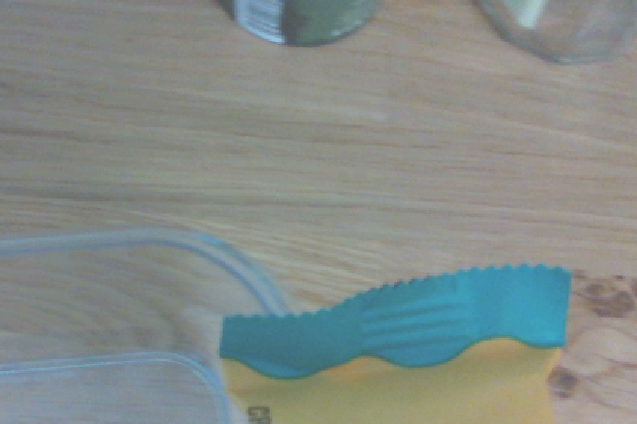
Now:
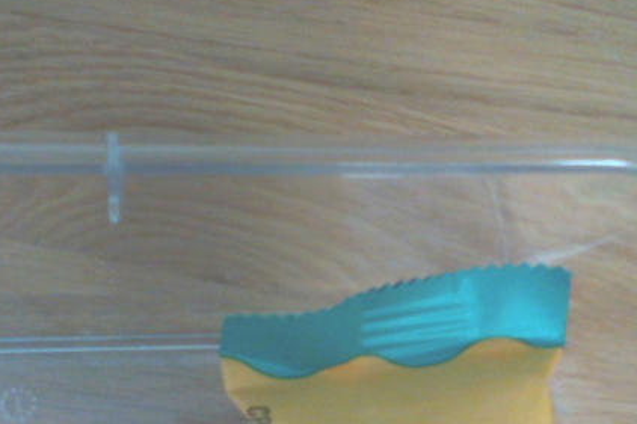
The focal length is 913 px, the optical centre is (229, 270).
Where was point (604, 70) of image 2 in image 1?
[263, 173]
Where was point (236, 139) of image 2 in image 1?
[17, 239]
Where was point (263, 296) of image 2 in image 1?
[36, 337]
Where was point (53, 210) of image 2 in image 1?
out of view
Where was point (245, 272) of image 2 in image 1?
[24, 323]
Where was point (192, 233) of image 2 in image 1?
out of view
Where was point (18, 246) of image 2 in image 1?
out of view
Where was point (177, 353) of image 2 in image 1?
out of view
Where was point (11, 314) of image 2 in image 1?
out of view
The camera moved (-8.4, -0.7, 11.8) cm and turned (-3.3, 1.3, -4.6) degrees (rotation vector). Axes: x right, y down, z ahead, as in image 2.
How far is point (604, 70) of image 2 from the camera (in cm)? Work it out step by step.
In image 1: (263, 173)
Lens distortion: small
Without the rotation = (263, 173) rotated by (3.3, -1.3, 4.6) degrees = (252, 122)
Disparity in x = 252 - 604 = -352 px
Pixels from centre = 252 - 229 = 23 px
Depth = (focal length × move right - pixels from centre × move ahead) / disparity = (913 × (-8.4) - 23 × 11.8) / (-352) = (-7669.2 - 271.4) / (-352) = -7940.6 / (-352) = 22.6 cm
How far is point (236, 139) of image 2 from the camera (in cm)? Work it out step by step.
In image 1: (17, 239)
Lens distortion: small
Without the rotation = (17, 239) rotated by (3.3, -1.3, 4.6) degrees = (-1, 168)
Disparity in x = -1 - 236 = -237 px
Pixels from centre = -1 - 229 = -230 px
Depth = (focal length × move right - pixels from centre × move ahead) / disparity = (913 × (-8.4) - (-230) × 11.8) / (-237) = (-7669.2 - (-2714)) / (-237) = -4955.2 / (-237) = 20.9 cm
